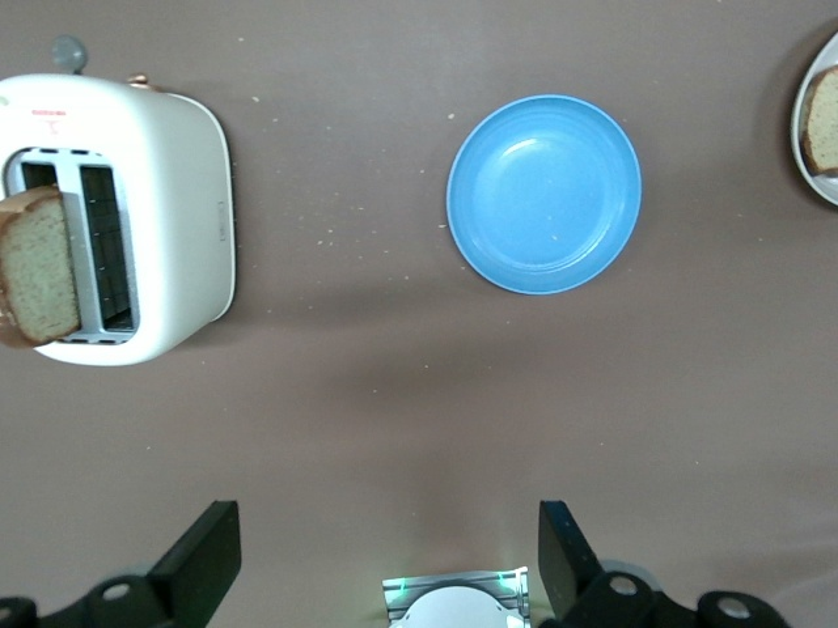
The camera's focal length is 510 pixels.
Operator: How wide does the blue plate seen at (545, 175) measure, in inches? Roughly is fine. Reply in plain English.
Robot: The real width of the blue plate seen at (545, 175) is roughly 8 in.
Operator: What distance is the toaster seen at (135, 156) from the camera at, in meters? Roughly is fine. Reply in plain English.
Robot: Along the camera's viewing axis, the toaster seen at (135, 156) is 0.37 m out.
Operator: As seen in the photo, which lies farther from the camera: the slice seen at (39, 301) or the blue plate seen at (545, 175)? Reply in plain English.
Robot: As for the slice seen at (39, 301) and the blue plate seen at (545, 175), the farther away is the blue plate.
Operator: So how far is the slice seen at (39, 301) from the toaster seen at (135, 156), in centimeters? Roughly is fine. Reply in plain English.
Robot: The slice seen at (39, 301) and the toaster seen at (135, 156) are 12 cm apart.
